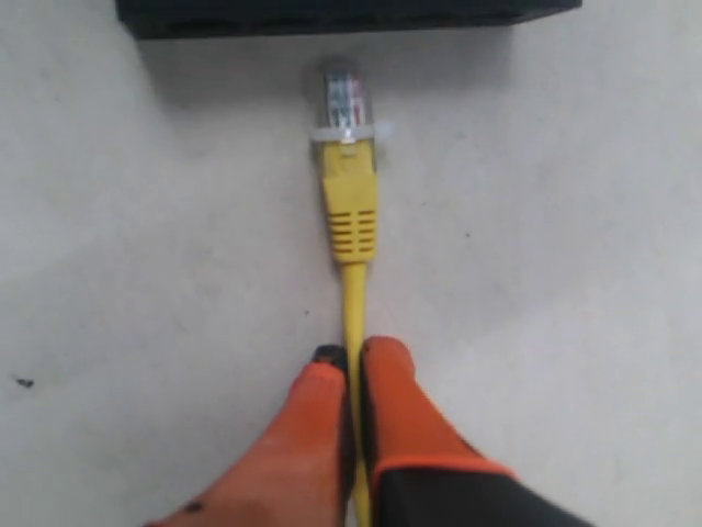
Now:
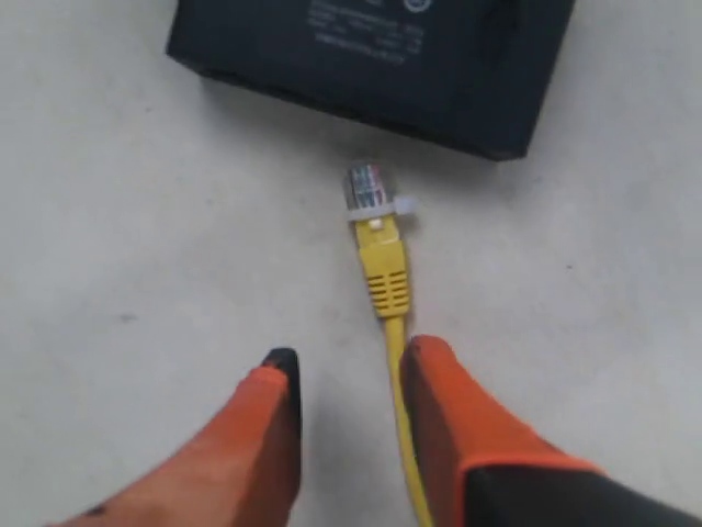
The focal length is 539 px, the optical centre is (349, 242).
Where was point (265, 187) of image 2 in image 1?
[131, 75]
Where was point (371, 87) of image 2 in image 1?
out of view
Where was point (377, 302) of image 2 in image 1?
moved
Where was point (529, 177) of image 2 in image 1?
[443, 137]
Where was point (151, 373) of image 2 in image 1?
out of view
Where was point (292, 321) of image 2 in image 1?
[142, 257]
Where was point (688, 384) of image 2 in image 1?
[536, 366]
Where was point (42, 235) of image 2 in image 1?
out of view
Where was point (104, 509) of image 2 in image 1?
on the gripper
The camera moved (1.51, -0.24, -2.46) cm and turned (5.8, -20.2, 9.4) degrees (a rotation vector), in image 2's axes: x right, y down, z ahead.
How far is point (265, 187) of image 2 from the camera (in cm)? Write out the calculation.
In image 1: (131, 75)
Lens distortion: small
Without the rotation = (131, 75) rotated by (-5.8, 20.2, -9.4) degrees = (316, 163)
Shift in x = 316 - 265 = 51 px
Pixels from centre = 316 - 349 = -33 px
Depth = (focal length · move right - pixels from centre · move ahead) / shift = (539 · 1.51 - (-33) · (-2.46)) / 51 = (813.89 - 81.18) / 51 = 732.71 / 51 = 14.4 cm
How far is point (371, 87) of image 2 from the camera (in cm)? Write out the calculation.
In image 1: out of view, so can't triangulate
Estimated depth ≈ 11.2 cm
